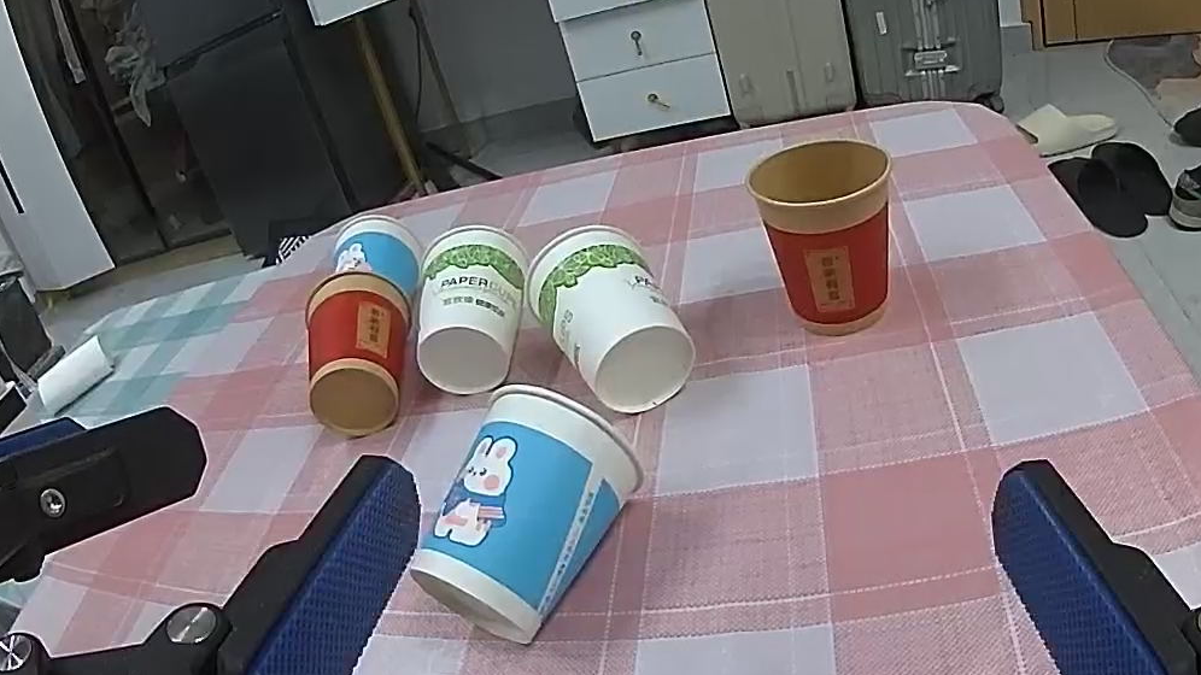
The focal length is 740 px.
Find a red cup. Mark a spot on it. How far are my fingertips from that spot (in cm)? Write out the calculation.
Where the fingertips would meet: pixel (709, 473), depth: about 12.9 cm
Red cup: pixel (842, 281), depth: about 36.5 cm
Ahead = object depth - fingertip depth = 36.5 - 12.9 = 23.6 cm
Right of the fingertips: about 6.8 cm
Down from the fingertips: about -3.1 cm
Total distance = sqrt(ahead^2 + right^2 + down^2) = sqrt(23.6^2 + 6.8^2 + (-3.1)^2) = 24.8 cm
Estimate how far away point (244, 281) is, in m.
0.895
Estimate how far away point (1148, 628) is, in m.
0.066
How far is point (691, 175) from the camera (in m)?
0.603
